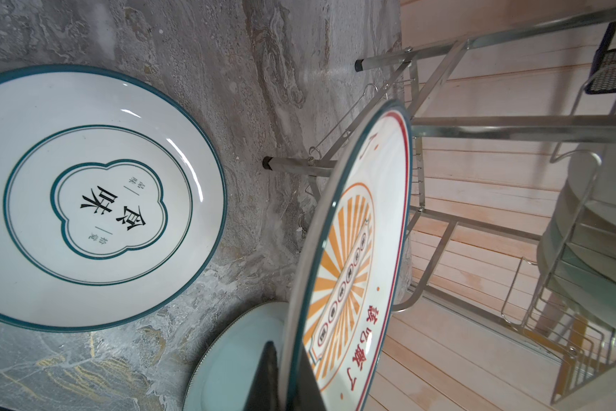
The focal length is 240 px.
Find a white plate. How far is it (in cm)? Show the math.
Location: (88, 189)
Edge pixels: (87, 67), (87, 329)
Size in the image = 329 - 67 = 262 px
Actual size ≈ 19.3 cm
Distance = focal length × actual size / size in the image = 240 × 19.3 / 262 = 17.7 cm
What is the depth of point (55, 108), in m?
0.166
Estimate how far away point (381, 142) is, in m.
0.140
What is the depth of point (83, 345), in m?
0.227
